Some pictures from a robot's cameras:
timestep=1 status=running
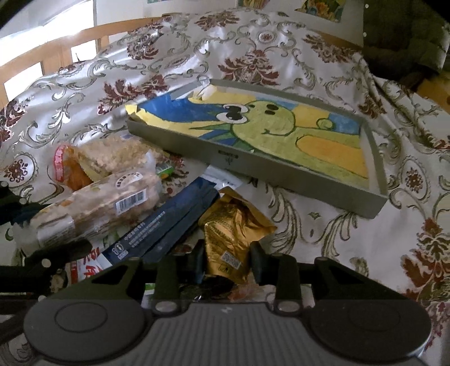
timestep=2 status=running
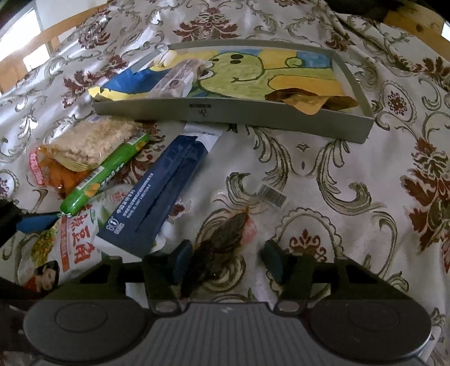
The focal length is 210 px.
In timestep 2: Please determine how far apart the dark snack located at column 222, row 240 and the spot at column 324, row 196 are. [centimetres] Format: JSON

{"result_cm": 10.2}

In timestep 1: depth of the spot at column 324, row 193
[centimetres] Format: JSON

{"result_cm": 20.6}

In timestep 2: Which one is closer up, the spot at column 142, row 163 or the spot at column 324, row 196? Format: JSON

{"result": "spot at column 324, row 196"}

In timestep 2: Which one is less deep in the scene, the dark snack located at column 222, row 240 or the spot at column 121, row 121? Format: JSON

{"result": "dark snack located at column 222, row 240"}

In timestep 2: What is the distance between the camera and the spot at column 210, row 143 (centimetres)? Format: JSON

{"result_cm": 22.5}

